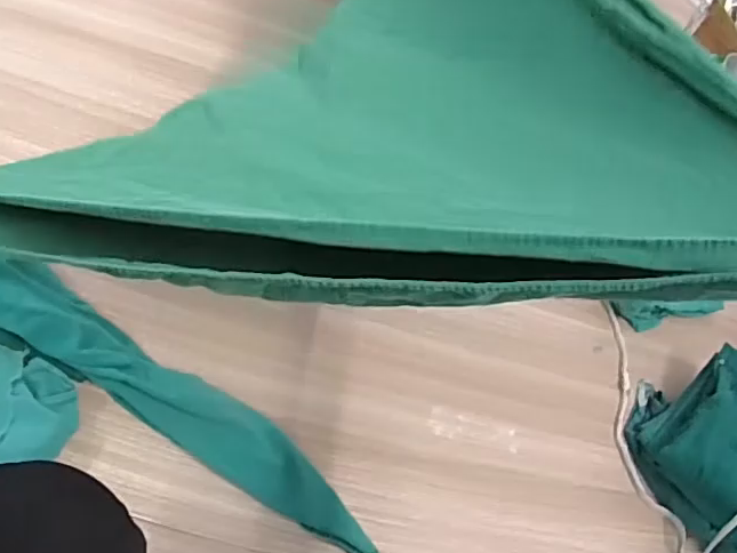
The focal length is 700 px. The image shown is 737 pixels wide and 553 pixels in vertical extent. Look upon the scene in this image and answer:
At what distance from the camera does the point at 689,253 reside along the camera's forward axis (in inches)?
14.91

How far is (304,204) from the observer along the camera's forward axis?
479 mm

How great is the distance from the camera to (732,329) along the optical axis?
3.715 ft

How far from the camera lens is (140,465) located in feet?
2.432

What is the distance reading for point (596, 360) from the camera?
1.024 metres

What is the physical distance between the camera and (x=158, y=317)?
83.5 centimetres

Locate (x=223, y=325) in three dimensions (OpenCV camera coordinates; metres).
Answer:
(-0.174, 0.061, 0.840)

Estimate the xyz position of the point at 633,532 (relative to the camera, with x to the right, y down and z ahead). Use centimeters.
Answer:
(38.8, 37.0, 91.1)

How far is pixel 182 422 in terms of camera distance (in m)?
0.761

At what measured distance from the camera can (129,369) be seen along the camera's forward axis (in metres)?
0.747

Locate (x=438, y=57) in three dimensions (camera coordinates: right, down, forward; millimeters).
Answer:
(77, -222, 698)

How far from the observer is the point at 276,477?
30.31 inches
